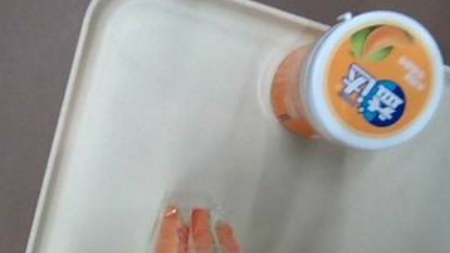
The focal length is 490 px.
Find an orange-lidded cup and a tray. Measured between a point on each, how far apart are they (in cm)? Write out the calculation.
Orange-lidded cup: at (361, 88), depth ≈ 18.9 cm
Tray: at (372, 251), depth ≈ 28.7 cm
Difference across the image ≈ 8.6 cm
Depth difference = 28.7 − 18.9 = 9.8 cm
Total distance = √(difference across the image² + depth difference²) = √(8.6² + 9.8²) = 13.0 cm
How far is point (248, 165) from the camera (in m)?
0.28
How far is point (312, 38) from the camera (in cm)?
26.3
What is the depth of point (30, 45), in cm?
26.1
